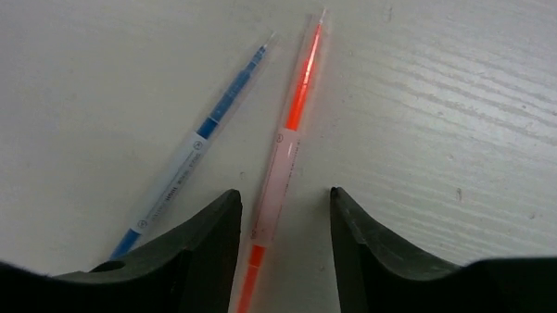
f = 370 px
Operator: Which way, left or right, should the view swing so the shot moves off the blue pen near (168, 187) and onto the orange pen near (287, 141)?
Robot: right
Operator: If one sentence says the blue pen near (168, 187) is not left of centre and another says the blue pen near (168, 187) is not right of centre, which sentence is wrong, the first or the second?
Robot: the first
